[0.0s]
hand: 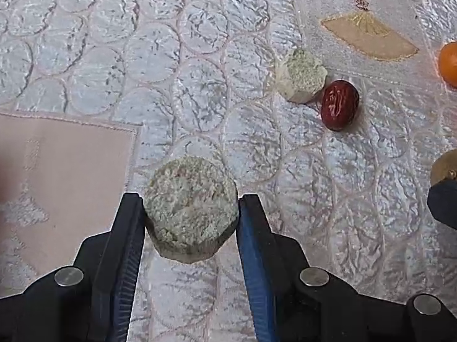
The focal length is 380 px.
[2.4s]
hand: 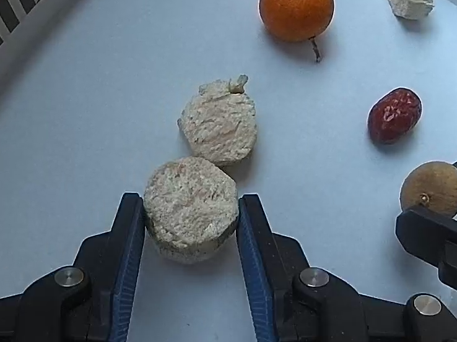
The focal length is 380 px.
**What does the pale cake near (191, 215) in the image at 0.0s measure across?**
28mm

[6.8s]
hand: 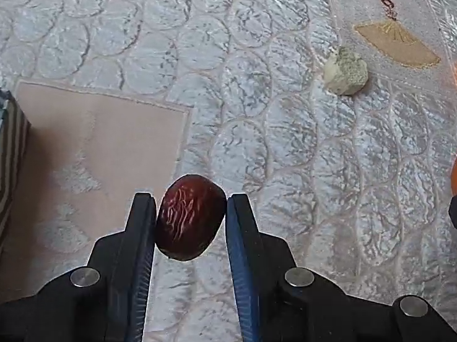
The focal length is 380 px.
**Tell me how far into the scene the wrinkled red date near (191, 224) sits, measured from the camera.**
114mm

